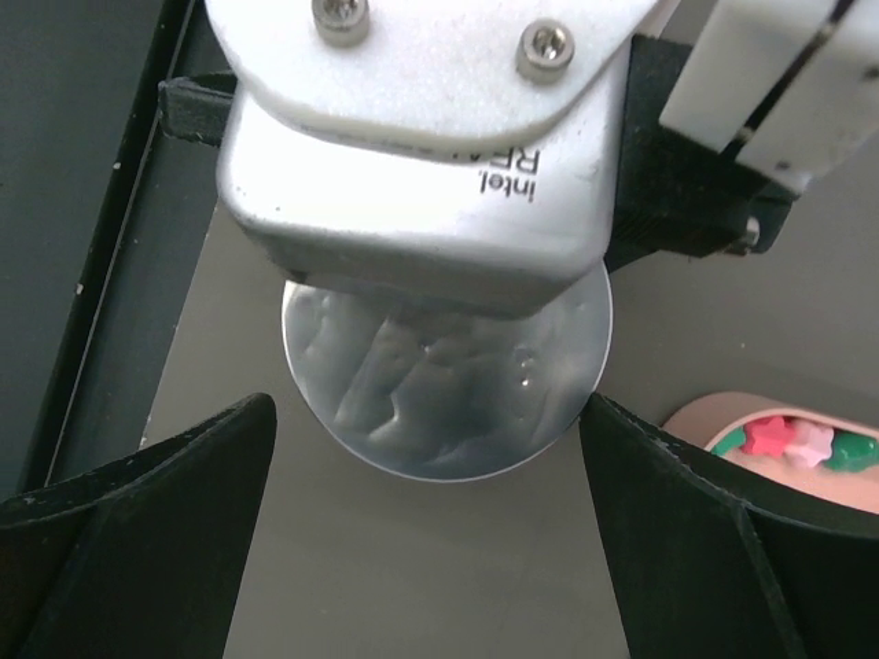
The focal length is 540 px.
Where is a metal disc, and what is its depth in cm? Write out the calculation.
Position in the image: (434, 394)
Endpoints: (298, 386), (601, 370)
Size in the image = sqrt((601 - 298)^2 + (386 - 370)^2) = 303 px
Real size: about 8.1 cm
Distance = focal length * real size / size in the image = 540 * 8.1 / 303 = 14.4 cm
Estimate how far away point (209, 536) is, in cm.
10.5
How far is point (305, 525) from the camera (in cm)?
23.9
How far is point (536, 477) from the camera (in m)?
0.245
